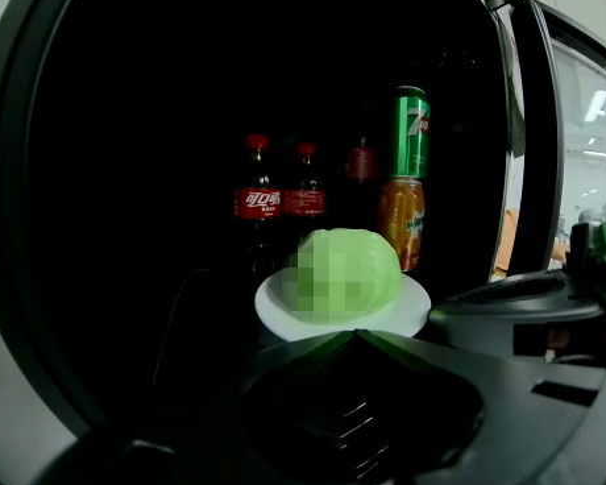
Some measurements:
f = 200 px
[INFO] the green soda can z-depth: 18.4 centimeters.
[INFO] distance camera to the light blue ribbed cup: No light blue ribbed cup in view.
